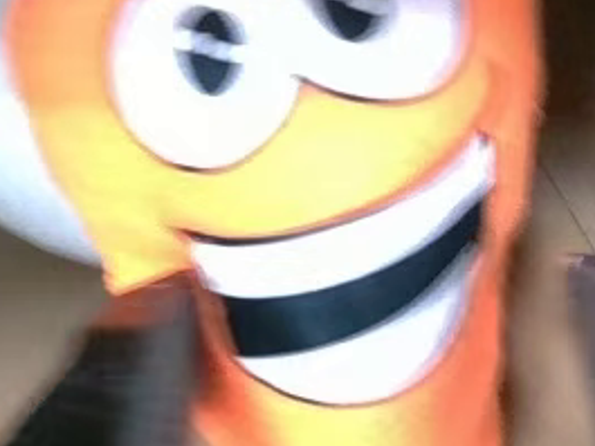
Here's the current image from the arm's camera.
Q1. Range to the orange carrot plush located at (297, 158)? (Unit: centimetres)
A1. ~10.0 cm

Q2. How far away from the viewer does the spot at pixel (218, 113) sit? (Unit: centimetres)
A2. ~10.0 cm

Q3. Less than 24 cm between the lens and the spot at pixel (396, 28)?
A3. yes

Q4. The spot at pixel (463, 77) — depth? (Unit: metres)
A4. ~0.101 m

